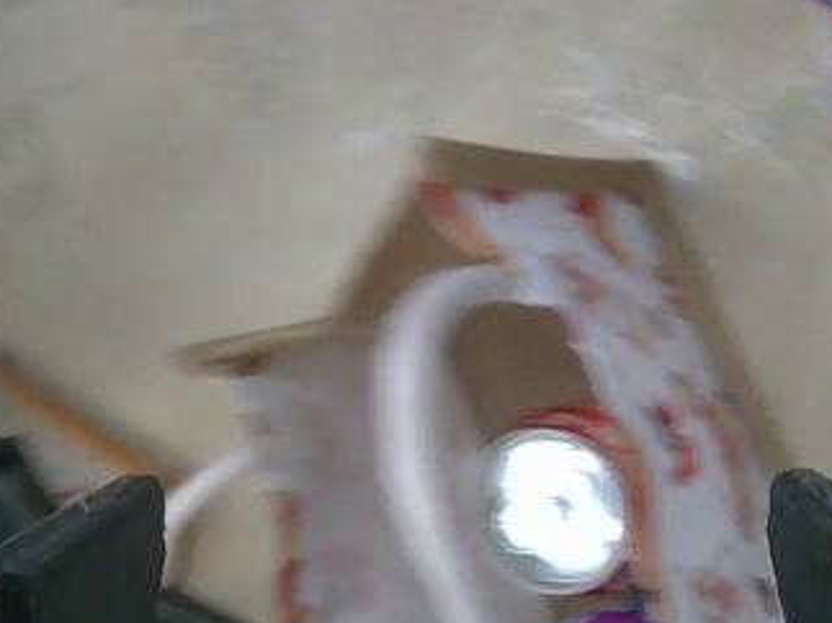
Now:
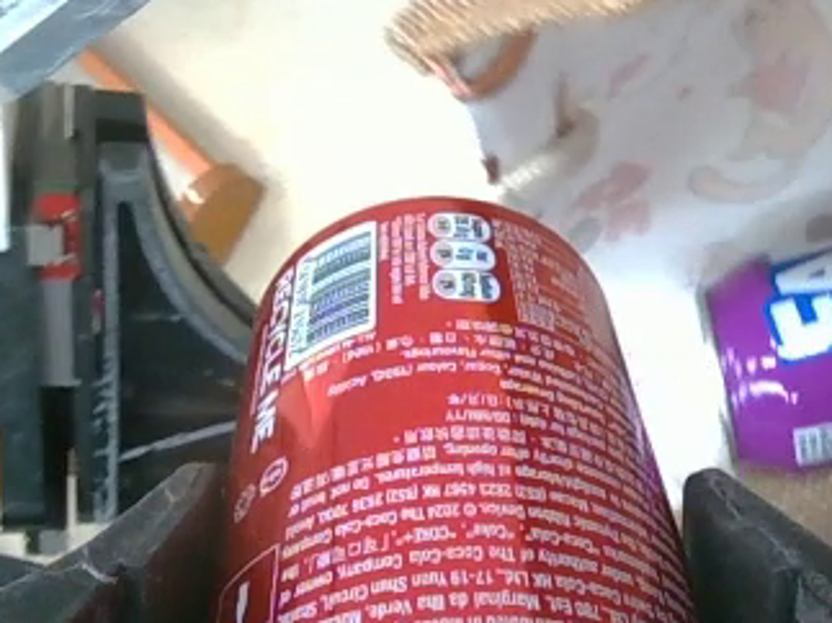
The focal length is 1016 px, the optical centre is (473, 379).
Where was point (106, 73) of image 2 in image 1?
[70, 428]
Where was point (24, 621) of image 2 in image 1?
on the gripper
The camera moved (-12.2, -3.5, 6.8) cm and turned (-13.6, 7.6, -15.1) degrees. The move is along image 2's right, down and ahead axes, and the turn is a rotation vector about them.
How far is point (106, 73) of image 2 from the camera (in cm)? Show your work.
Same point in image 1: (70, 428)
Lens distortion: small
With the camera's turn undone = (70, 428) rotated by (13.6, -7.6, 15.1) degrees = (-75, 45)
Shift in x = -75 − 106 = -181 px
Pixels from centre = -75 − 473 = -548 px
Depth = (focal length × move right − pixels from centre × move ahead) ÷ shift = (1016 × (-12.2) − (-548) × 6.8) ÷ (-181) = (-12395.2 − (-3726.4)) ÷ (-181) = -8668.8 ÷ (-181) = 47.9 cm
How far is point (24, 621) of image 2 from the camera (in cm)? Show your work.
Same point in image 1: it moves with the camera, so can't triangulate
Depth ≈ 8.9 cm
